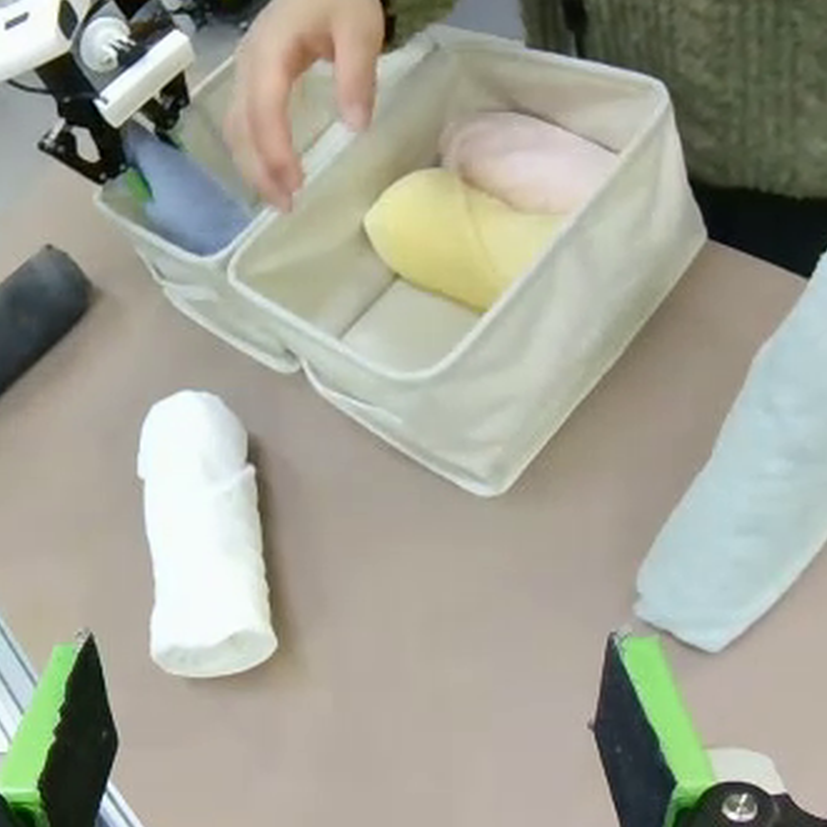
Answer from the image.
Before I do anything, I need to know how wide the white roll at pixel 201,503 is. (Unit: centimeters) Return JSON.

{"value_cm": 8.0}

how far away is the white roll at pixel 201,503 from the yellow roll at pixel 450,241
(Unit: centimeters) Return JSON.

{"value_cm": 26.8}

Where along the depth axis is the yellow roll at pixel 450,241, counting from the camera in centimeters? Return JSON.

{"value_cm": 67.1}

